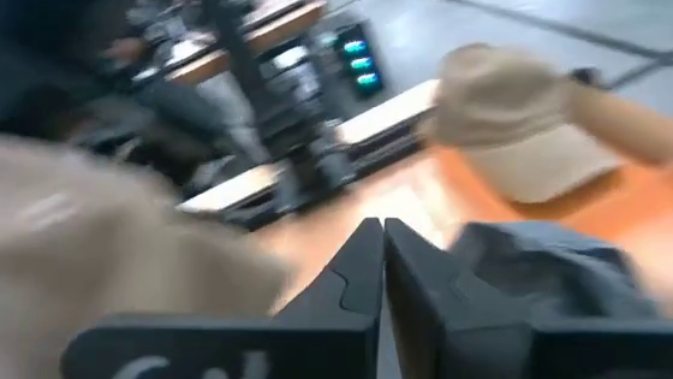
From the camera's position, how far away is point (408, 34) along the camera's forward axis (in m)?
3.335

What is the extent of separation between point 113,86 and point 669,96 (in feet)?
6.981

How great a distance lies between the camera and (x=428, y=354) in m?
0.066

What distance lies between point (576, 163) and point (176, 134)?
15.55 inches

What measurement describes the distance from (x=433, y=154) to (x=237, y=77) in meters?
0.312

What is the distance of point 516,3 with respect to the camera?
9.525 ft

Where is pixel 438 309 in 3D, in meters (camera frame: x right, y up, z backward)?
(0.016, -0.019, -0.061)

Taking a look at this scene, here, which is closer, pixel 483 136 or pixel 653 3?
pixel 483 136

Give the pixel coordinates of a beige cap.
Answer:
[526, 131]

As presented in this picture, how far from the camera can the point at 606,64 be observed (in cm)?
195.0

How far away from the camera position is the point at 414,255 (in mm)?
81

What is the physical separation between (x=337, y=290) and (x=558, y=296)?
34.5 cm

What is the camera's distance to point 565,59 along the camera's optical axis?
6.981 feet

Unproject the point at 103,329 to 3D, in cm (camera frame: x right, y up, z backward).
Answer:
(-2.1, -1.3, -3.6)

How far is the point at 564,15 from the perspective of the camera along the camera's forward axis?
8.173ft

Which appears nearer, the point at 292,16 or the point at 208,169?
the point at 208,169

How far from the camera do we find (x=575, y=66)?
6.698 ft

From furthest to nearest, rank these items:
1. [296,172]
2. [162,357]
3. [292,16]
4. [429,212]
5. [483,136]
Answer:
[292,16] > [296,172] > [429,212] > [483,136] > [162,357]
